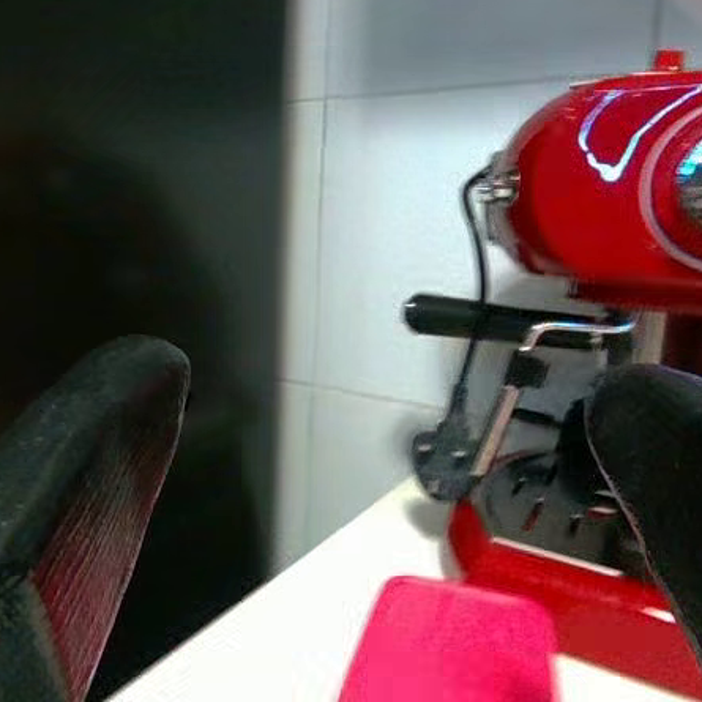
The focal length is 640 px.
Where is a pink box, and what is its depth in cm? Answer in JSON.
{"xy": [445, 639], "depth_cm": 21.3}
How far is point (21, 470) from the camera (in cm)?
6.1
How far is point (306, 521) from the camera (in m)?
0.670
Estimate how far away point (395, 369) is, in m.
0.600
